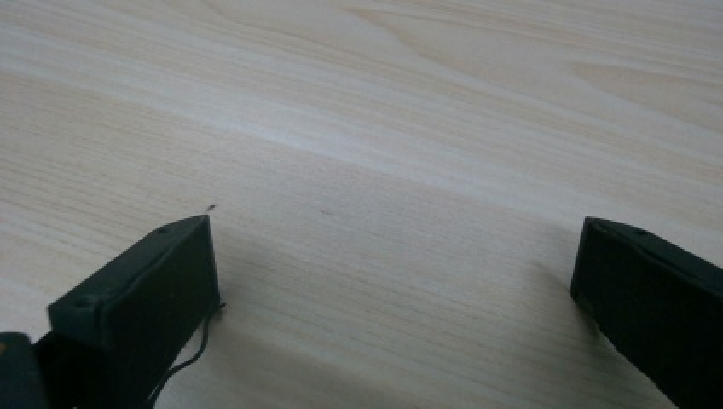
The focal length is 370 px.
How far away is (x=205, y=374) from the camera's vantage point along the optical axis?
9.9 centimetres

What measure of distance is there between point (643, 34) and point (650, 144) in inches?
2.23

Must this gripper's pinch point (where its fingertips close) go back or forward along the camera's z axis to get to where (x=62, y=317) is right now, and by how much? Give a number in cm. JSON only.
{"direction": "back", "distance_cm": 6.0}

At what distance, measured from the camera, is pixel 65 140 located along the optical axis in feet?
0.430

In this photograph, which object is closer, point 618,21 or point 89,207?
point 89,207

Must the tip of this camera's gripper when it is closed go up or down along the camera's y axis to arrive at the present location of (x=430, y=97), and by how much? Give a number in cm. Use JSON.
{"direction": "up", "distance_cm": 4.6}

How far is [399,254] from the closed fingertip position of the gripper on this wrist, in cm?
0.9

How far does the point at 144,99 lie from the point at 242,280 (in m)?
0.083

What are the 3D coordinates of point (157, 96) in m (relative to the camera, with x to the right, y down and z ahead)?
(-0.077, -0.041, 0.140)

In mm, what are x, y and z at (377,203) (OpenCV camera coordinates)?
(5, 0, 119)

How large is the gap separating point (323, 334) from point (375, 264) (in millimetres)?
25

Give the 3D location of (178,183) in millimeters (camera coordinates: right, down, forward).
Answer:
(-61, -7, 123)

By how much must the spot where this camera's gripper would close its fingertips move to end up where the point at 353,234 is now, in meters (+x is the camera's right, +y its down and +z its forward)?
(-0.011, 0.003, 0.003)

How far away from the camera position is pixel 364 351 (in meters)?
0.101

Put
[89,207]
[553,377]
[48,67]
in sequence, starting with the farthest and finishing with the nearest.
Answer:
1. [48,67]
2. [89,207]
3. [553,377]

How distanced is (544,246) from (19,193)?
170mm

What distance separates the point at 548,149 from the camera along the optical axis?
12.8 cm

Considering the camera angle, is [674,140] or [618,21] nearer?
[674,140]

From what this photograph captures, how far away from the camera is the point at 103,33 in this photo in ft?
0.506

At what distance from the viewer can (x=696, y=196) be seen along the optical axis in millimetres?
119

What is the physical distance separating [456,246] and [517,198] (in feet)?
0.089

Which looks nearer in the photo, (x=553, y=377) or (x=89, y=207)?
(x=553, y=377)

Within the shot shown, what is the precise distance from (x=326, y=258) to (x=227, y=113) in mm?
67

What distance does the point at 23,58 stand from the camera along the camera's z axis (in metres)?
0.148

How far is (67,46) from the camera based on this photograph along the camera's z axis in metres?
0.151

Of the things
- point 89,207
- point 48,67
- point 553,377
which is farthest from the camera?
point 48,67

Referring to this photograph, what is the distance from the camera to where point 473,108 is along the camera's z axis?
0.136 metres
